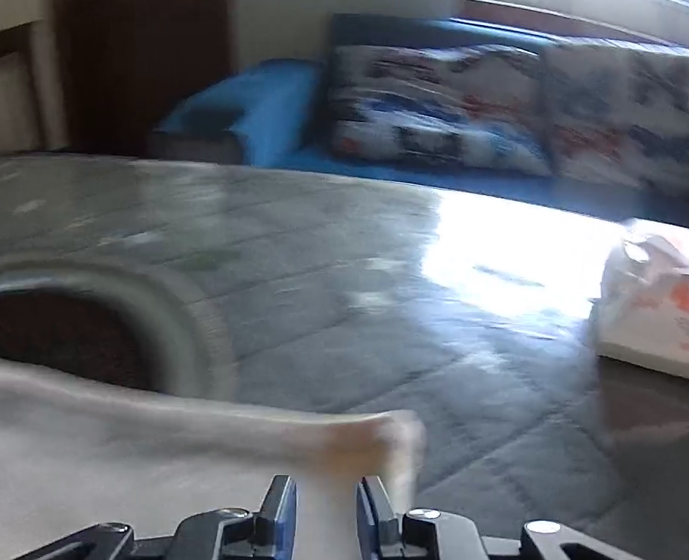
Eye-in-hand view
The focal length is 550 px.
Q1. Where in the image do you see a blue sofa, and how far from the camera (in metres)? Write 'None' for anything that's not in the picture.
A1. column 250, row 103, 1.215 meters

